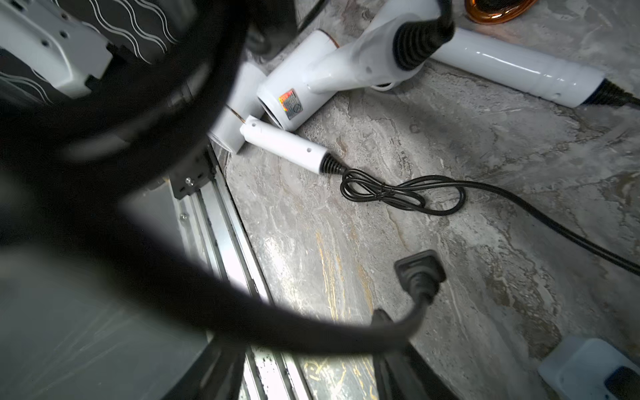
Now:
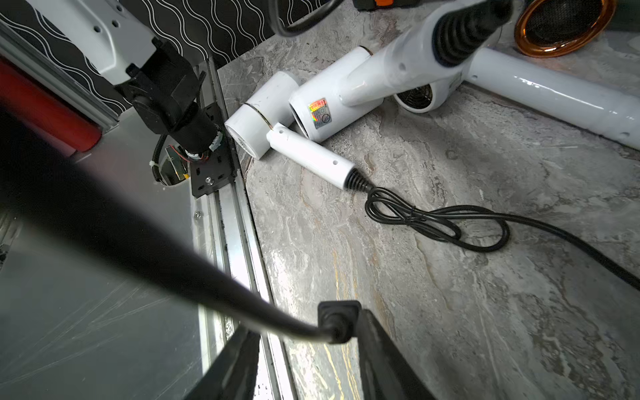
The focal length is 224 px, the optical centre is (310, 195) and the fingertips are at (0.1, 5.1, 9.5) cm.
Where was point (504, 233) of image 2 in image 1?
[461, 196]
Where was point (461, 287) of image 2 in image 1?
[428, 247]
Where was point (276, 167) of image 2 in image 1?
[254, 159]
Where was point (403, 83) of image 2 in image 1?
[369, 81]
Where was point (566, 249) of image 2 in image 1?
[511, 203]
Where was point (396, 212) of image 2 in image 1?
[368, 190]
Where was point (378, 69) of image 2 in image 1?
[344, 65]
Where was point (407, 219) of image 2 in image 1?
[378, 195]
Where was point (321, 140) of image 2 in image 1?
[294, 129]
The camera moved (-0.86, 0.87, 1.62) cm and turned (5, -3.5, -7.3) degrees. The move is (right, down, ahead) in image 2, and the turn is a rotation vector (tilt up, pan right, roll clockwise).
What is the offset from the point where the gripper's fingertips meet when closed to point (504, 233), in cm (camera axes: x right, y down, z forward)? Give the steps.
In image 1: (461, 196)
Lens distortion: small
With the camera's turn undone = (461, 196) rotated by (-5, 3.5, 7.3) degrees = (480, 237)
Parallax in x = 480 - 504 = -24 px
Pixels from centre = 480 - 310 = 170 px
Depth = (focal length * move right - pixels from centre * move ahead) / parallax = (224 * (-0.86) - 170 * 1.62) / (-24) = (-192.64 - 275.4) / (-24) = -468.04 / (-24) = 19.5 cm
Right of the camera: about 17.0 cm
Down from the camera: about 3.1 cm
From the fingertips = (right, down, depth) - fingertips = (17.0, 3.1, 19.5) - (0.1, 5.1, 9.5) = (16.9, -2.0, 10.0) cm
Between the fingers? no
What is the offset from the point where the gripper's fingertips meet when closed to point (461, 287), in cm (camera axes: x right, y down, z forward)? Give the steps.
In image 1: (428, 247)
Lens distortion: small
With the camera's turn undone = (428, 247) rotated by (-5, 3.5, 7.3) degrees = (440, 287)
Parallax in x = 440 - 461 = -21 px
Pixels from centre = 440 - 310 = 130 px
Depth = (focal length * move right - pixels from centre * move ahead) / parallax = (224 * (-0.86) - 130 * 1.62) / (-21) = (-192.64 - 210.6) / (-21) = -403.24 / (-21) = 19.2 cm
Right of the camera: about 13.0 cm
Down from the camera: about 7.3 cm
From the fingertips = (right, down, depth) - fingertips = (13.0, 7.3, 19.2) - (0.1, 5.1, 9.5) = (12.9, 2.2, 9.7) cm
Between the fingers? no
